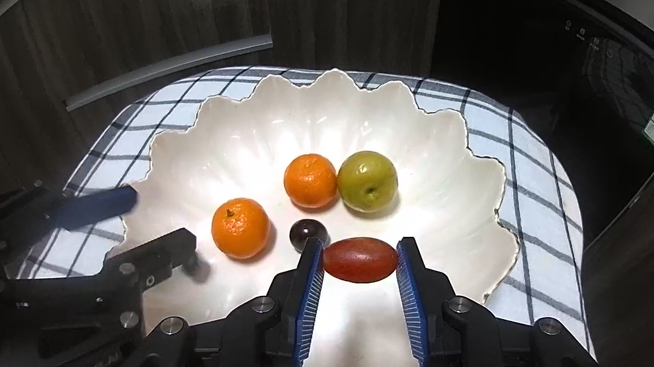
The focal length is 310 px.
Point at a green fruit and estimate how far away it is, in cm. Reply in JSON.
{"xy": [367, 173], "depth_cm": 22.5}
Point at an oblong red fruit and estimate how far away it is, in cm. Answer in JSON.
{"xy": [361, 260], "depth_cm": 10.9}
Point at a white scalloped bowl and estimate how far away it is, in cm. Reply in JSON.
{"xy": [239, 146], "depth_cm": 27.5}
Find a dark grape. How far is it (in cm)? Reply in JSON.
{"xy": [306, 228], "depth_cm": 21.5}
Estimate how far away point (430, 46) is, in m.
0.756
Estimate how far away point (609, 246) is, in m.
0.356
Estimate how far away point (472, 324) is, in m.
0.066
